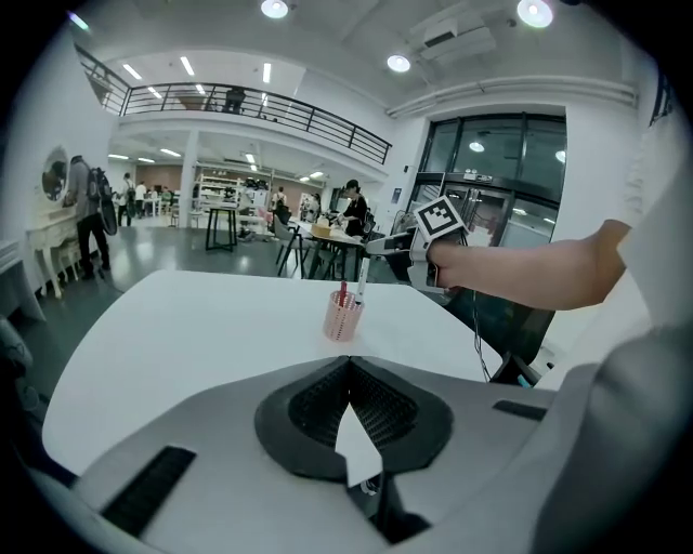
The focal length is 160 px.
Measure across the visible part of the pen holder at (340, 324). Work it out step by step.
True size ≈ 12.4 cm
Edges: (338, 341), (348, 293)
Size in pixels = √((348 − 338)² + (341 − 293)²) = 49 px
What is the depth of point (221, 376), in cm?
21.1
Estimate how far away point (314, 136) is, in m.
3.392
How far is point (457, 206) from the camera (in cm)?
320.1
